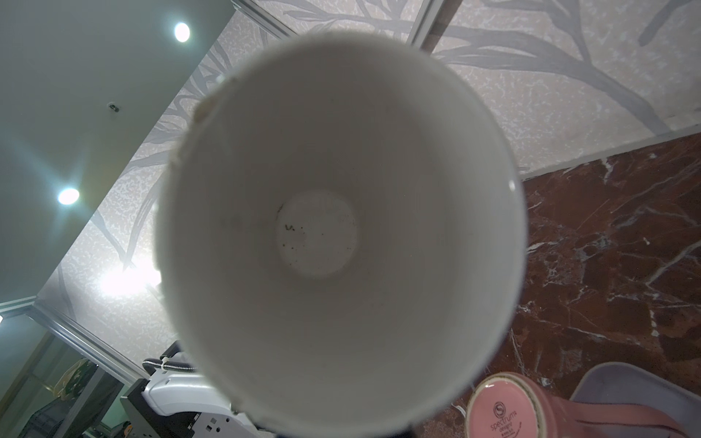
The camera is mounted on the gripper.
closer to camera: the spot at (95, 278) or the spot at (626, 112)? Pretty sure it's the spot at (626, 112).
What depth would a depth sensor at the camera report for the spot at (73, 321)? I'd estimate 0.712 m.
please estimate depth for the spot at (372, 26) The depth is 0.548 m.
